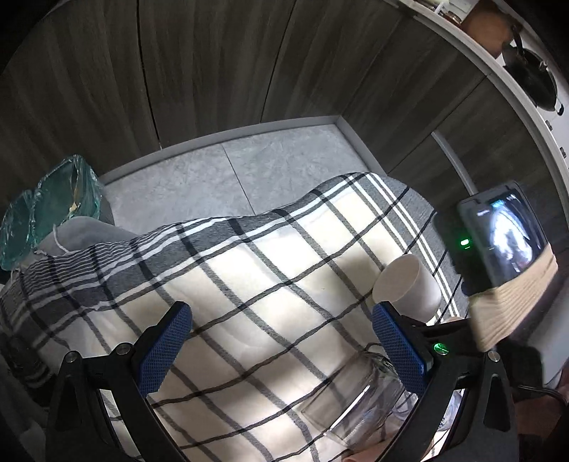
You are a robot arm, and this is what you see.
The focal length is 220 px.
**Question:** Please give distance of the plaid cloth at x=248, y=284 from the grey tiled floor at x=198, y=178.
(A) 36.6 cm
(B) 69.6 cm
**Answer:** (B) 69.6 cm

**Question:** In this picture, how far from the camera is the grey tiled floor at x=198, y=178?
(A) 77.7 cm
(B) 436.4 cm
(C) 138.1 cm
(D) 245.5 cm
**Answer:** (A) 77.7 cm

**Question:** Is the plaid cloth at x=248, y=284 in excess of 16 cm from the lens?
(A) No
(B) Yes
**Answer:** (B) Yes

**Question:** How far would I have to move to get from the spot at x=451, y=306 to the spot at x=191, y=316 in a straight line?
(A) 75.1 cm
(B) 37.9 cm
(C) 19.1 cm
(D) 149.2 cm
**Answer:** (B) 37.9 cm

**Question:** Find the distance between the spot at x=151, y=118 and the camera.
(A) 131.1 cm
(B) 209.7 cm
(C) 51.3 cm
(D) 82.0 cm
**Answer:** (C) 51.3 cm

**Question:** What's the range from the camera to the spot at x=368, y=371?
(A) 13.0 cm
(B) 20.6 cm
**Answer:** (B) 20.6 cm

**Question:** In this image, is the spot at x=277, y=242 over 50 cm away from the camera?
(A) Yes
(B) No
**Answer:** (B) No

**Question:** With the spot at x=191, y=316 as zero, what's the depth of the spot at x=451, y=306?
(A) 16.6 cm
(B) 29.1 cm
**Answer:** (A) 16.6 cm

